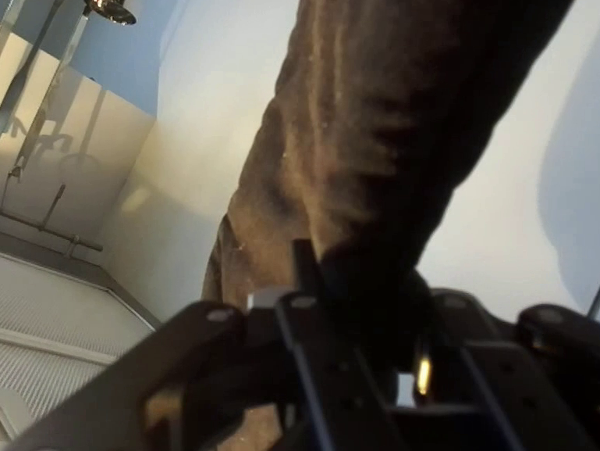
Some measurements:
Q: Not the pixel distance, the real one: how far is point (209, 444) from point (526, 19)? In cm, please.
A: approx. 10.0 centimetres
Q: Between point (519, 226) and point (108, 424), what's closest to the camera?
A: point (108, 424)
Q: Tell me the distance from the camera to point (209, 444). In cm, please.
A: approx. 11.5 centimetres
Q: Which one is more distant from the lens: point (187, 85) or point (37, 365)?
A: point (187, 85)
Q: Looking at this photo, what's the depth of point (305, 441)? In cm, please.
A: approx. 8.8 centimetres
